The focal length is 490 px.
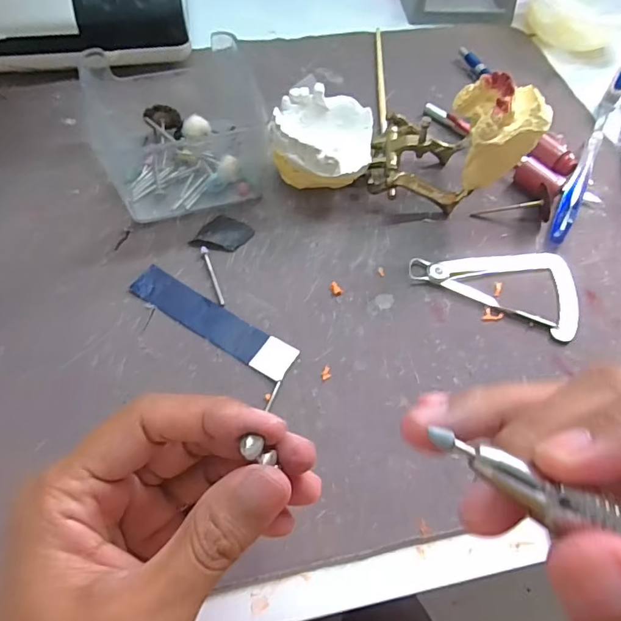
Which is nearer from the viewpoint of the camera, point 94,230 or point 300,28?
point 94,230

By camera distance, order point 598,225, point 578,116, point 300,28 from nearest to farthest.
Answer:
point 598,225, point 578,116, point 300,28

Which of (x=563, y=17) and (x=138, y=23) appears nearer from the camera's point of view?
(x=138, y=23)

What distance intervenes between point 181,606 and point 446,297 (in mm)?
211

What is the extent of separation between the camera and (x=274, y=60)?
15.46 inches

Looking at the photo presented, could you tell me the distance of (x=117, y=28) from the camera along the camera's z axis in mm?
341

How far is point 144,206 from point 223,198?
49 millimetres

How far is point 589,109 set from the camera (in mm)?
393

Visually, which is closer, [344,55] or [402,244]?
[402,244]

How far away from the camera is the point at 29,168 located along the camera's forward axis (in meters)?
0.323

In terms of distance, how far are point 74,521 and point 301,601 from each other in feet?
0.360

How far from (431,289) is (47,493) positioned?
0.218m

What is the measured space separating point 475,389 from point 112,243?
23.7cm

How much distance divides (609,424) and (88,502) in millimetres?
144

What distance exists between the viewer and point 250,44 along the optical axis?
0.404 metres

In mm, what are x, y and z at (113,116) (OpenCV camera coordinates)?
(-128, -127, 317)

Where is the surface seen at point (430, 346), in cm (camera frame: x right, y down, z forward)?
(6.6, 2.0, 26.9)

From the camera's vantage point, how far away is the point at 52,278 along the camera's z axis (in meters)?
0.278

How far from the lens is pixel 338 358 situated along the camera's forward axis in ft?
0.864

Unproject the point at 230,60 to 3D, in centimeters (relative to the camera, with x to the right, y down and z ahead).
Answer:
(-6.3, -19.6, 38.0)

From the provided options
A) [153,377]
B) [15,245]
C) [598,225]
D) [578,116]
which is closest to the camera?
[153,377]

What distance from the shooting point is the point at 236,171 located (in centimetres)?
31.0

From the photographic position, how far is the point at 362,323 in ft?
0.903
